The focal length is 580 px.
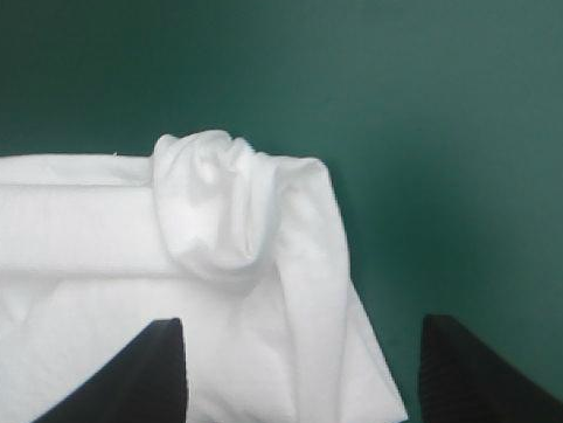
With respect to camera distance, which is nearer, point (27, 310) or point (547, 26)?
point (547, 26)

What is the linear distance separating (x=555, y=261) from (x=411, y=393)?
0.080 m

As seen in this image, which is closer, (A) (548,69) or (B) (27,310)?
(A) (548,69)

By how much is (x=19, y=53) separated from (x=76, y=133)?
46 millimetres

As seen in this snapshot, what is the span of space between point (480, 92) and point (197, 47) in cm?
12.0

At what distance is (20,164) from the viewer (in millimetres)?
269

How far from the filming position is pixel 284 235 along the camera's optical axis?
236 mm

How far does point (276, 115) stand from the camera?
9.71 inches

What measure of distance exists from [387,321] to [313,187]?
0.066 meters

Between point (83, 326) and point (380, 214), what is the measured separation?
0.141 metres

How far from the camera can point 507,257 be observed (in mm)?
233

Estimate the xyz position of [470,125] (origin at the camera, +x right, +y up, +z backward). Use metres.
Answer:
(0.076, 0.034, -0.231)

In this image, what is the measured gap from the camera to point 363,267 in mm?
246

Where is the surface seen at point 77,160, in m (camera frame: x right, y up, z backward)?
(-0.092, 0.023, -0.264)

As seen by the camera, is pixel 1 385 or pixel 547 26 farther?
pixel 1 385

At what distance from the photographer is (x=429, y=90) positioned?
0.233 metres

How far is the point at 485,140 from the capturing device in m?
0.230

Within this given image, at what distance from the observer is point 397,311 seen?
0.244m

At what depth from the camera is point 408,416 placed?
247mm

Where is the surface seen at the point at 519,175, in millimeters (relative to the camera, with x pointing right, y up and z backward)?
(94, 14, -229)
